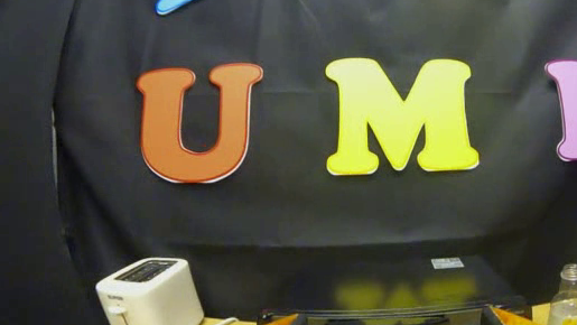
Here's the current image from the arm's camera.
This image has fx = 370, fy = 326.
Checking: how far is the surface at (x=195, y=172) from my camera right now? Roughly is fine.
~29 inches.

The surface at (x=113, y=313) is how far from the camera? Roughly is fine.
~19 inches.

please estimate depth for the surface at (x=528, y=212)
Roughly is fine.
~25 inches.

Which one is less deep in the scene, the surface at (x=117, y=305) or the surface at (x=205, y=300)?
The surface at (x=117, y=305).

